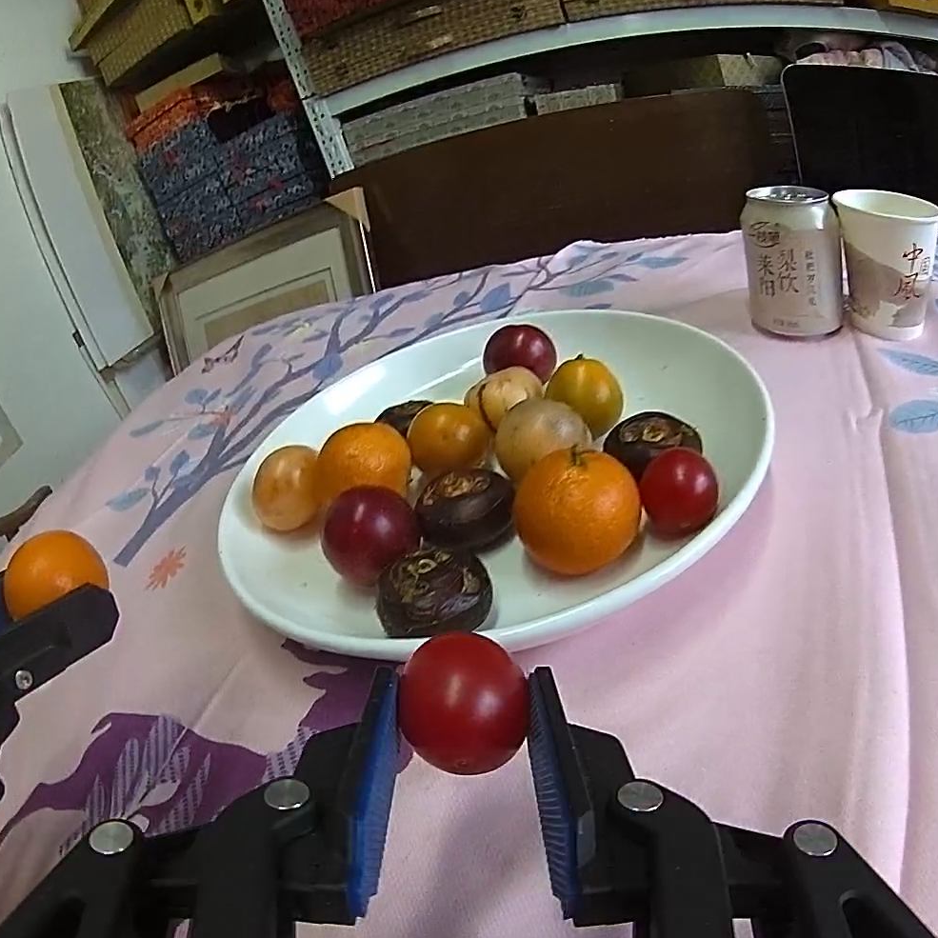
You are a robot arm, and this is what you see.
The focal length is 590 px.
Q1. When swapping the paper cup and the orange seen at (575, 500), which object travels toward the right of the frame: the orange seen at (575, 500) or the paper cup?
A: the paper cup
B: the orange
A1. B: the orange

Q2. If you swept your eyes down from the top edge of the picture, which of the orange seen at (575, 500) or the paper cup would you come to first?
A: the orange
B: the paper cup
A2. B: the paper cup

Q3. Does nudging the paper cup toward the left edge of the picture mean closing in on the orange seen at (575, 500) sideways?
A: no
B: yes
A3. B: yes

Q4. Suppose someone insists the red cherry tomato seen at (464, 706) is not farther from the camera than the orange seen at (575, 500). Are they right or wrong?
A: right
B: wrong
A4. A: right

